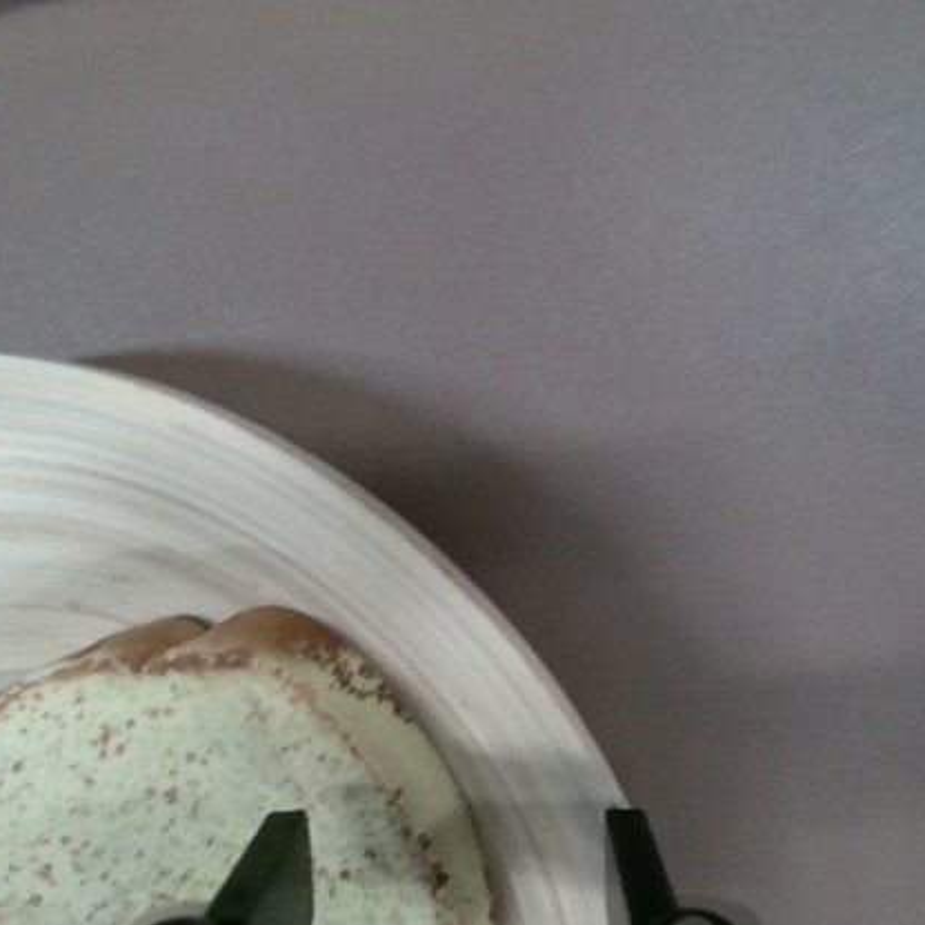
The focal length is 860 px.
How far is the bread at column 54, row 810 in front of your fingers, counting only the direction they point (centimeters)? 1.9 cm.
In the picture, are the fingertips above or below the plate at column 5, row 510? Below.
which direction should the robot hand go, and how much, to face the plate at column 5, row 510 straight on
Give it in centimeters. Left 9.6 cm and up 6.3 cm.
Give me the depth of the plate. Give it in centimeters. 18.0 cm.
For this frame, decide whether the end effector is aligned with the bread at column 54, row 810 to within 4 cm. No.
